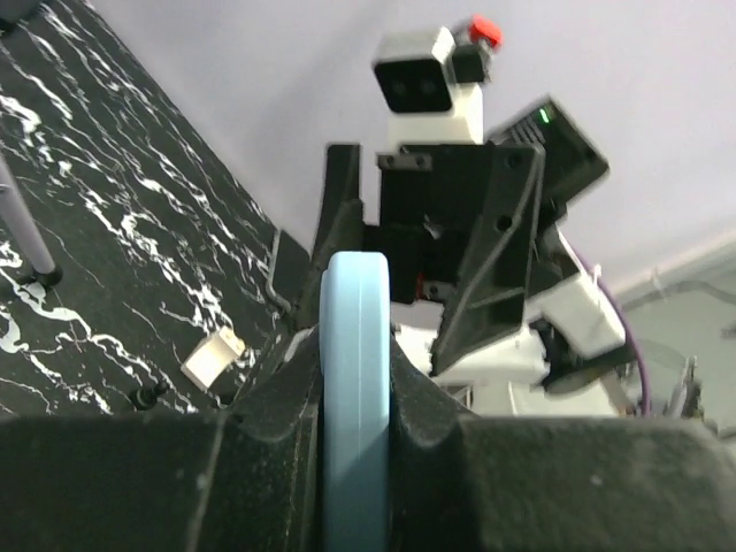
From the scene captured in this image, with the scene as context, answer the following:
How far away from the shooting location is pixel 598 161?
0.970 ft

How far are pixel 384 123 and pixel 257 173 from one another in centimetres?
22.0

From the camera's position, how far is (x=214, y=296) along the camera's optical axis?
1.743 feet

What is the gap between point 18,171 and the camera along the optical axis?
39.9cm

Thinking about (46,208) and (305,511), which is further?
(46,208)

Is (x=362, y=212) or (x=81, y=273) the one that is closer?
(x=362, y=212)

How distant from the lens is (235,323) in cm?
53.7

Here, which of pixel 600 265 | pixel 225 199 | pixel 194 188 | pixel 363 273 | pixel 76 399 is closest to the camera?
pixel 363 273

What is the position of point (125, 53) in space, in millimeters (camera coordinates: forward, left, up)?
(629, 330, 320)

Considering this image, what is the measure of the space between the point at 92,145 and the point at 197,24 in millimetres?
267

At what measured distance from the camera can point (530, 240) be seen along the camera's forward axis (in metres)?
0.23

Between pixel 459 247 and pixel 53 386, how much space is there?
313 mm

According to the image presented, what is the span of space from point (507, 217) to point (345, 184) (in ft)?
0.32

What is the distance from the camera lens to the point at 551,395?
551mm

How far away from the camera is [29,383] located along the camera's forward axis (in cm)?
32.2

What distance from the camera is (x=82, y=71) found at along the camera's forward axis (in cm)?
53.3

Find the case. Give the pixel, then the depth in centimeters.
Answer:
(354, 380), 8.2 centimeters

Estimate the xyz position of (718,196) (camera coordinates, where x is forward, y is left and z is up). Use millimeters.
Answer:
(647, -522, 122)
